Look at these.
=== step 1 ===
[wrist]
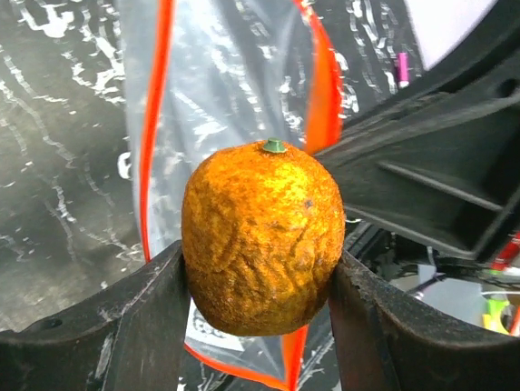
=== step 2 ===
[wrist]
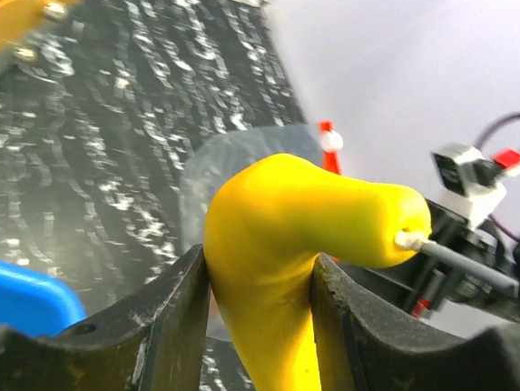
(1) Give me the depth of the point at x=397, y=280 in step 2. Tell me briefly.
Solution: Approximately 35.0cm.
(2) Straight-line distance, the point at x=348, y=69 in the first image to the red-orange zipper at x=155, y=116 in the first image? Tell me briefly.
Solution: 28.4cm or so.
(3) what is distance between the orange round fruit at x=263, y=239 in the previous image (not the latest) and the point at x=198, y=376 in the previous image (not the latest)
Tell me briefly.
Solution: Roughly 28.4cm.
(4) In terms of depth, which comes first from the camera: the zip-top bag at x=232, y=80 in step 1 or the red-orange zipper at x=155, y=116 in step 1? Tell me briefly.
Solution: The red-orange zipper, it seems.
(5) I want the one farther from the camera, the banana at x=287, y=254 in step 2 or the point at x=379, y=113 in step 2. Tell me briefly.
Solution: My answer is the point at x=379, y=113 in step 2.
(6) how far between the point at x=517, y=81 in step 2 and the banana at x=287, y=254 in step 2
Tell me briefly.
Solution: Estimated: 77.3cm.
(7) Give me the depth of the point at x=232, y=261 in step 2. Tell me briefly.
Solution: Looks like 11.5cm.
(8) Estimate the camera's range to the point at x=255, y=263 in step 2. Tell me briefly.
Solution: Approximately 11.1cm.
